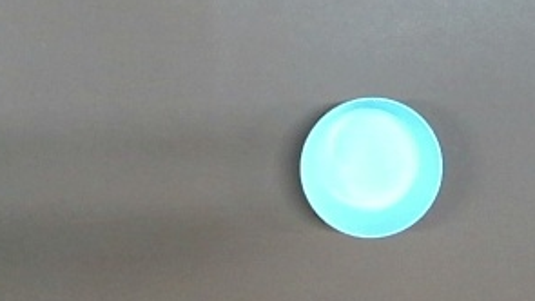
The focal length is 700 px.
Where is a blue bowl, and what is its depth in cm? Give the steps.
Pixel: (372, 165)
Edge pixels: (300, 168), (443, 168)
Apparent size = 443 - 300 = 143 px
Actual size ≈ 12.2 cm
Distance from the camera = focal length * actual size / apparent size = 700 * 12.2 / 143 = 59.7 cm
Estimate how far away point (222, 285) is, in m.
0.630
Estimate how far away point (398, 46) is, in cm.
61.2
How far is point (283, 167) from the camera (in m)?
0.621
